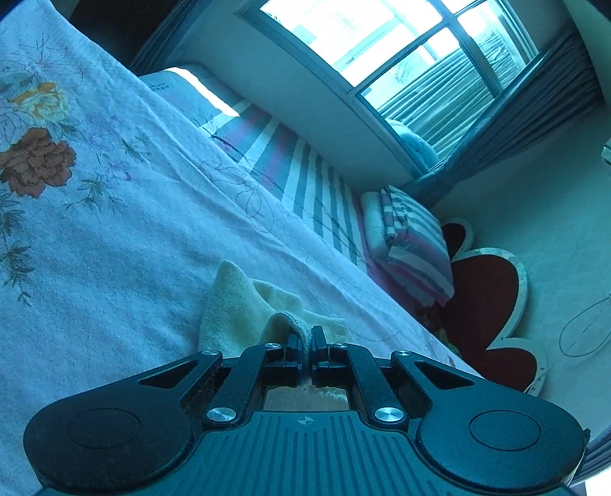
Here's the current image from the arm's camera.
- Measured from the camera, is the pale yellow garment near (x=244, y=309) farther than the striped pillow near (x=412, y=244)? Yes or no?
= No
- i need the depth for the floral bedspread near (x=115, y=237)
In metres, please. Digits only.
= 0.14
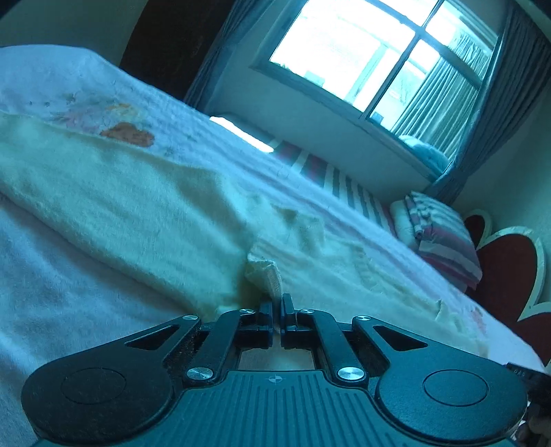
- Measured from the camera, is the cream knit garment near (x=137, y=203) farther than pixel (x=370, y=30)? Yes or no?
= No
- i need the depth for pixel (x=353, y=118)
In metres, please. Digits only.
= 1.61
